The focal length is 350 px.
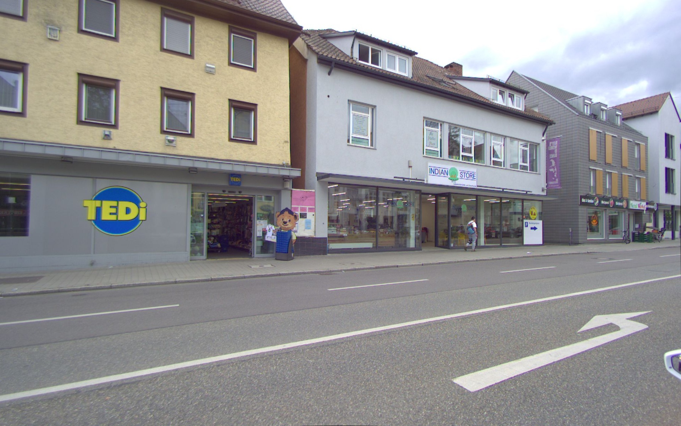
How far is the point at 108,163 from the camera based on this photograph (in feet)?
35.9

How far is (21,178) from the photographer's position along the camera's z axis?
1086 cm

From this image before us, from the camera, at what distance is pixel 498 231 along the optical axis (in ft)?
69.5

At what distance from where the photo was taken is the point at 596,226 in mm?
27362

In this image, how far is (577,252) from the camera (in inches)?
679

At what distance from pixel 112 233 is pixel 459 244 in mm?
14881

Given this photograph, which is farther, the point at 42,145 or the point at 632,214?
the point at 632,214

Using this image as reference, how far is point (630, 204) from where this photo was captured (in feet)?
95.5

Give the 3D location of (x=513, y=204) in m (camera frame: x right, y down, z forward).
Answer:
(14.25, -0.92, 29.14)

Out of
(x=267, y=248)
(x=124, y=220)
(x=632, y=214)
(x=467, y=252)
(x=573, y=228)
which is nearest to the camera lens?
(x=124, y=220)

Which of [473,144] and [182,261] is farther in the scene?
[473,144]

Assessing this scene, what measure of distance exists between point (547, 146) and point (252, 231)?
1992cm

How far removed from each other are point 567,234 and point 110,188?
27596mm

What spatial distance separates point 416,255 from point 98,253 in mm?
11178

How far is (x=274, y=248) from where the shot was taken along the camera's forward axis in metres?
13.1

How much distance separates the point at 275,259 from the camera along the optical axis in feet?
40.8

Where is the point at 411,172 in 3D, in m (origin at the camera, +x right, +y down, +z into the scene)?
(3.39, -2.07, 17.39)

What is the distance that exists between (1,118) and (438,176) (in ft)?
52.1

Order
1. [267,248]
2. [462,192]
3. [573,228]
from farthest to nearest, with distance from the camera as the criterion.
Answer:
1. [573,228]
2. [462,192]
3. [267,248]

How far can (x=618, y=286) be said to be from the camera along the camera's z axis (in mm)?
7638

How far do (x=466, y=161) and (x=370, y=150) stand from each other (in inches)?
258

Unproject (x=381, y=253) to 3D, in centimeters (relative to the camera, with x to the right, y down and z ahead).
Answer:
(160, 153, 1468)

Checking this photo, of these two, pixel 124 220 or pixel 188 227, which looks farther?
pixel 188 227
